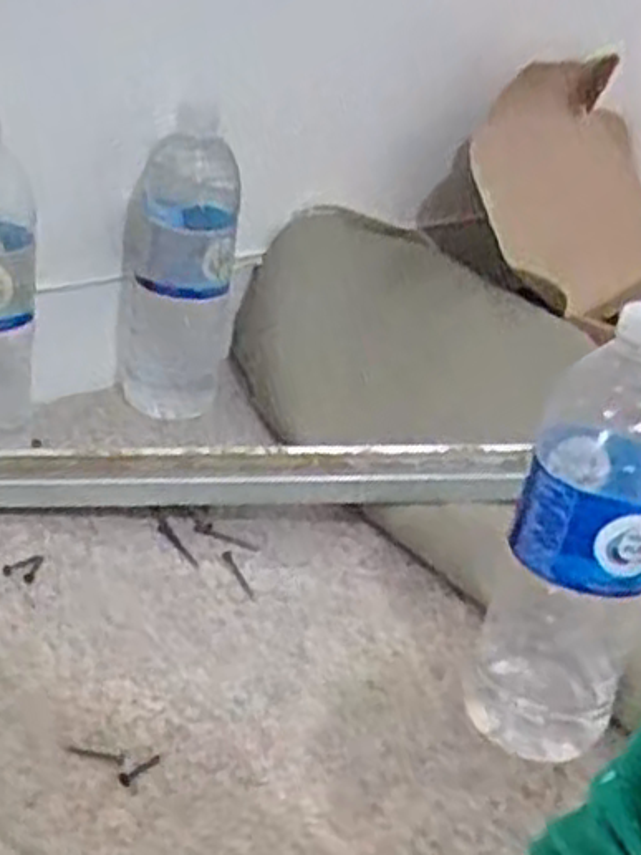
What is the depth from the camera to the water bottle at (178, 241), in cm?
89.5
